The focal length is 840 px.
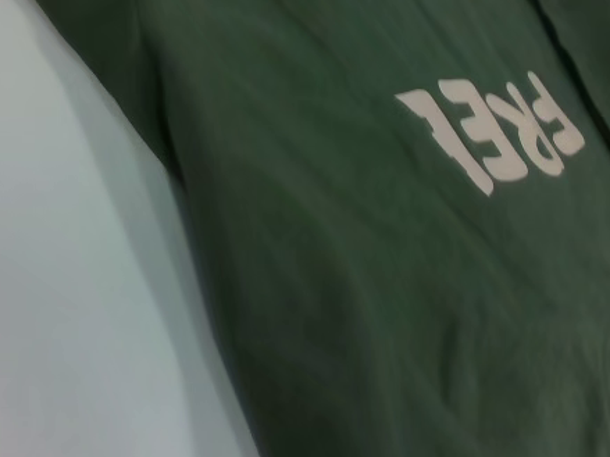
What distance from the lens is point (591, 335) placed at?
0.344m

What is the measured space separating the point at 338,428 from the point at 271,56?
14.3 cm

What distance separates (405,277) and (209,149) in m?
0.086

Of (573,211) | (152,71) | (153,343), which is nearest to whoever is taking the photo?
(153,343)

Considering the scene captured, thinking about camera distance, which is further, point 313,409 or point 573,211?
point 573,211

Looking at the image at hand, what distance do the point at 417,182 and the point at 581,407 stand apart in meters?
0.099

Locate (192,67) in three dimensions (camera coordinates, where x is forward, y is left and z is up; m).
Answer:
(0.240, 0.032, 0.046)

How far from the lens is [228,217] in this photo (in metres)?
0.223

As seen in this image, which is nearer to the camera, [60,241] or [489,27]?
[60,241]

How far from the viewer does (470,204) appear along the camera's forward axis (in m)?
0.333

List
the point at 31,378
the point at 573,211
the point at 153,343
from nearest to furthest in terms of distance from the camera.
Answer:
the point at 31,378, the point at 153,343, the point at 573,211

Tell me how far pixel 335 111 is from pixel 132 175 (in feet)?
0.333

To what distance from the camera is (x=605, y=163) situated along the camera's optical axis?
45.1 cm

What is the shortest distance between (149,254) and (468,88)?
0.717ft

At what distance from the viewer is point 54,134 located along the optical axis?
216 mm

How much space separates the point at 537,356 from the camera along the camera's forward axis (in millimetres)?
308

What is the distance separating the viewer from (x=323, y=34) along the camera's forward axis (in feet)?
1.080

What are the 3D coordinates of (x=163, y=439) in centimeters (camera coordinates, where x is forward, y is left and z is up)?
(19.2, 3.2, -4.8)

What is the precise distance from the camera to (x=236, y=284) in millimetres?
219

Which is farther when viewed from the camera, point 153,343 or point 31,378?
point 153,343

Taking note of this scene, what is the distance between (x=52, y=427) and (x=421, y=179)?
18.3 centimetres

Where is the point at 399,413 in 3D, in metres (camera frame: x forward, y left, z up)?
(0.225, -0.025, -0.049)

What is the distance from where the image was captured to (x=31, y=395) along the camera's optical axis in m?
0.176
